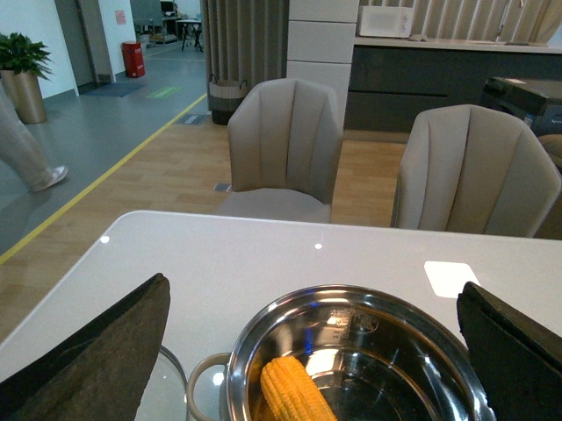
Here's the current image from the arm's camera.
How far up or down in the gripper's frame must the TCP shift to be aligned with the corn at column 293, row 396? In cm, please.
Down: 25.5 centimetres
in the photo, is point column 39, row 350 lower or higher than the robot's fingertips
Lower
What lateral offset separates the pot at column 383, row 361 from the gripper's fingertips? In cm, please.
Right: 11.4 centimetres
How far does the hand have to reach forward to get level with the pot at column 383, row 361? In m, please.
0.194 metres
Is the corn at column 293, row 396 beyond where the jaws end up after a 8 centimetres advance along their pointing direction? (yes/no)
Yes
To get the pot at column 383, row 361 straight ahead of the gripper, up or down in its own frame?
Down
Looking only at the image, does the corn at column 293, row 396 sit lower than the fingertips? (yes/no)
Yes
